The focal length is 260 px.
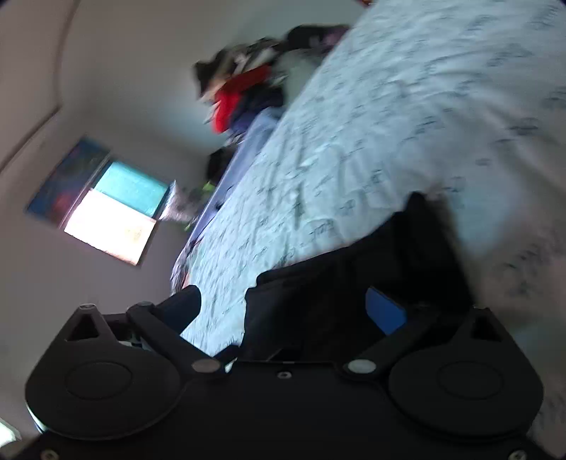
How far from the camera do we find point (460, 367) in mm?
50

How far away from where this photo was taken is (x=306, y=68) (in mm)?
1766

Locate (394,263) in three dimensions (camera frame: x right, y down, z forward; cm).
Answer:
(6.4, 1.7, 14.9)

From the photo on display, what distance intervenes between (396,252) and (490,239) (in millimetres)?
60

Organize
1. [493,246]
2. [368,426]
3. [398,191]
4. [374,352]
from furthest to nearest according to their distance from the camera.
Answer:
[398,191], [493,246], [374,352], [368,426]

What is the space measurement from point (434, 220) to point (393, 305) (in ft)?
0.234

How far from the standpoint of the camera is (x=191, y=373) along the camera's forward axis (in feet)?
0.178

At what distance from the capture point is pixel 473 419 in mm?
33

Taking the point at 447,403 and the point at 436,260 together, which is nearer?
the point at 447,403

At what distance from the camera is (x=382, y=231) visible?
0.175 meters

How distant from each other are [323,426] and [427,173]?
164 millimetres

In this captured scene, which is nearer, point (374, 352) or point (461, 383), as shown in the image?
point (461, 383)

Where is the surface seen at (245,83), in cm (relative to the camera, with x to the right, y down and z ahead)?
(-34.7, -122.1, 185.1)

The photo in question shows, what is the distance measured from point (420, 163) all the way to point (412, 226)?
48mm

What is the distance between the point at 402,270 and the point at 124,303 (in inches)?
129.44

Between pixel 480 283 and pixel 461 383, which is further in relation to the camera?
pixel 480 283

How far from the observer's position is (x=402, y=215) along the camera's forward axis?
165 mm

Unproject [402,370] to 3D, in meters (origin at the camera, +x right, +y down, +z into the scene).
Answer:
(0.028, 0.033, 0.054)

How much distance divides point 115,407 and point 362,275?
161mm

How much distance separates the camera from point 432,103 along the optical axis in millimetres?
169

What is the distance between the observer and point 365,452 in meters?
0.034

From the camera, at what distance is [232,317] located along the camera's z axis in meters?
0.401

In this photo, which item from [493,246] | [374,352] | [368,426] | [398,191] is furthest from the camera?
[398,191]
